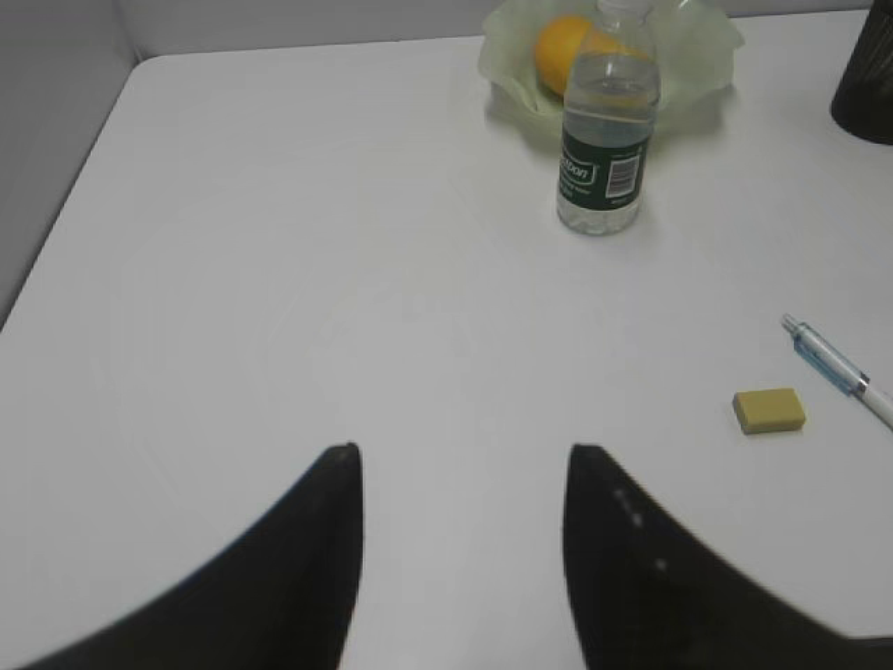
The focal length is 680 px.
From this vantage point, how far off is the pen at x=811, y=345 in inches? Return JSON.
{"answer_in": 16.1}
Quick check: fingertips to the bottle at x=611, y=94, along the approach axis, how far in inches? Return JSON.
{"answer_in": 13.2}
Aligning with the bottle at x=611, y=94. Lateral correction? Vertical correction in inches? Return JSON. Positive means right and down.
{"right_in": 3.7, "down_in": -1.9}
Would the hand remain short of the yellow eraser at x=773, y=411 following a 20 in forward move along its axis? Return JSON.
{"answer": false}
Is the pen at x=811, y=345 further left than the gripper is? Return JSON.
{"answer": false}
